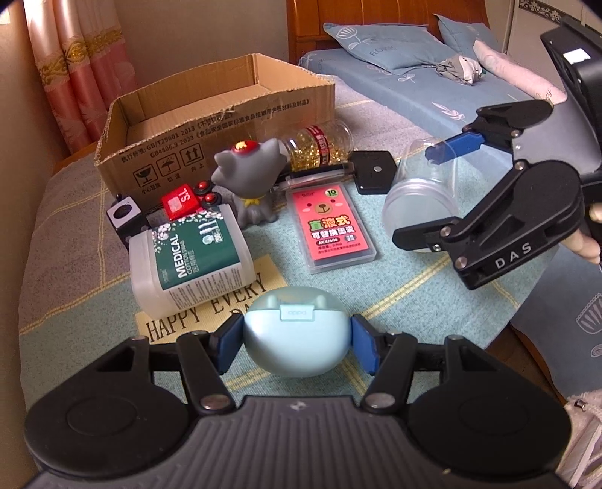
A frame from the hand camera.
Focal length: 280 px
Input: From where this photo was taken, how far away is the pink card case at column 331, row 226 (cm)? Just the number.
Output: 22.8
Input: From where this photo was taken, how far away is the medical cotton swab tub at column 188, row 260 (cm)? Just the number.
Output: 17.3
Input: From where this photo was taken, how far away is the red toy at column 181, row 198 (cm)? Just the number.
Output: 23.1
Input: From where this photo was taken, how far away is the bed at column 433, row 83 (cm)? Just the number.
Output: 79.1
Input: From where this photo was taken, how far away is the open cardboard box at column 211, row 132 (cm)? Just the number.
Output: 23.4
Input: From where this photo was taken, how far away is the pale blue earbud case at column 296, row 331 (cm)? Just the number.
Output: 13.5
